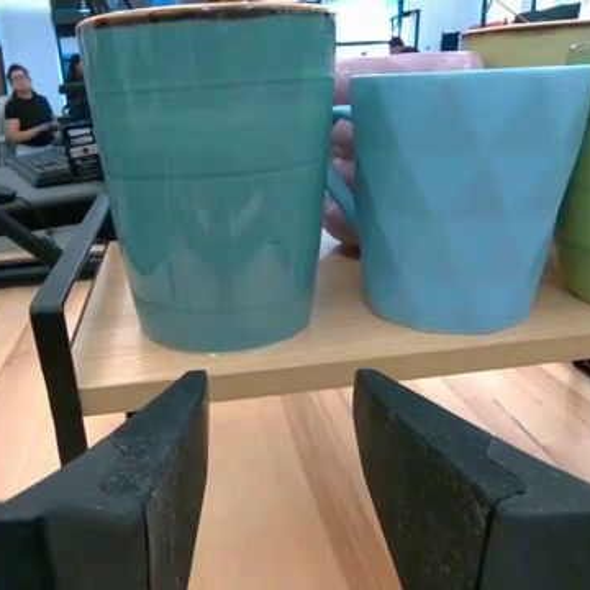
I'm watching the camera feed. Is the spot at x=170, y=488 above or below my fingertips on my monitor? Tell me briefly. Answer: The spot at x=170, y=488 appears below the fingertips in the picture.
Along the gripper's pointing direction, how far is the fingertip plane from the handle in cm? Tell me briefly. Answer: 15.7 cm forward.
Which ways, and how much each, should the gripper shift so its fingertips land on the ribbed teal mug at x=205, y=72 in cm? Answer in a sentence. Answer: Move the gripper 2.0 cm to the left, 6.3 cm up and 8.2 cm forward.
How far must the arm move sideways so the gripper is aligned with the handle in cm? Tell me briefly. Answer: Looks like 3.9 cm to the right.
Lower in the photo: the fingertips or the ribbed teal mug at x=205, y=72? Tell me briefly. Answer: The fingertips are lower in the photo.
